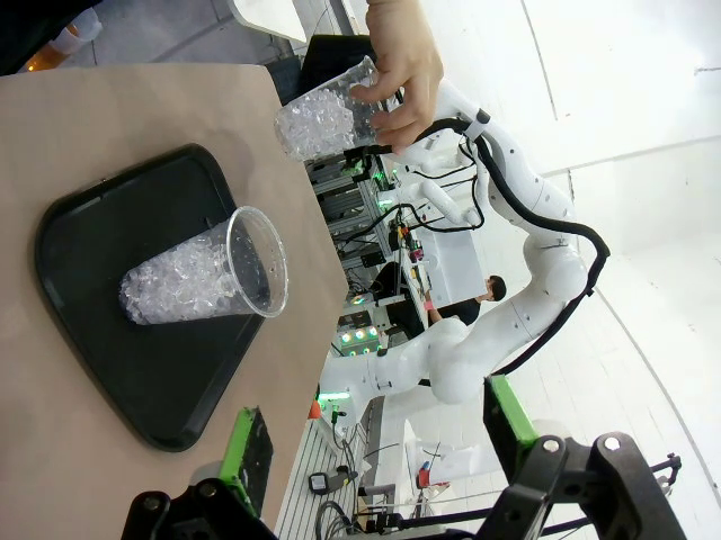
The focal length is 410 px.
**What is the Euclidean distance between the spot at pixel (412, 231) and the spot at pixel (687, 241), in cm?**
336.4

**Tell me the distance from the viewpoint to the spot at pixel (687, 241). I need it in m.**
3.616

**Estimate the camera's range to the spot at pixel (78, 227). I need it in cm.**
29.4

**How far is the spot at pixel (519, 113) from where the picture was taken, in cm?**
342.4

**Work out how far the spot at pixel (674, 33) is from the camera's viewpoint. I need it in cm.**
257.7

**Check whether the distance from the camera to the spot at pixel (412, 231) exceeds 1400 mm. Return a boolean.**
True

